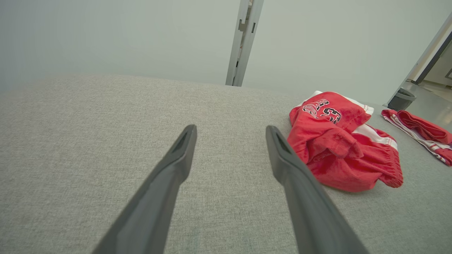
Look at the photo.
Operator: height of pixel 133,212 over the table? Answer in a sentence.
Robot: Pixel 133,212 is 117 mm above the table.
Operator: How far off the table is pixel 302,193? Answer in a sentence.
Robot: Pixel 302,193 is 125 mm above the table.
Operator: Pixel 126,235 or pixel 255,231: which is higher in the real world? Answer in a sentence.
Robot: The one that's higher is pixel 126,235.
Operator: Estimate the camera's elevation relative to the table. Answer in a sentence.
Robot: The lens's height over the table is 181 mm.
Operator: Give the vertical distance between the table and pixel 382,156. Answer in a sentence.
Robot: Measured up from the table, pixel 382,156 is at 44 mm.
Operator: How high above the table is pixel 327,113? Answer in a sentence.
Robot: Measured up from the table, pixel 327,113 is at 63 mm.
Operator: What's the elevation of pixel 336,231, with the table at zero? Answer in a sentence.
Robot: Relative to the table, the height of pixel 336,231 is 127 mm.
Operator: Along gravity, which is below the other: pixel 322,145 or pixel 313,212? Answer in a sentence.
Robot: Of pixel 322,145 and pixel 313,212, pixel 322,145 is lower.
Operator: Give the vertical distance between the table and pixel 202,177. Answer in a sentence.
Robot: Pixel 202,177 is 0 mm above the table.
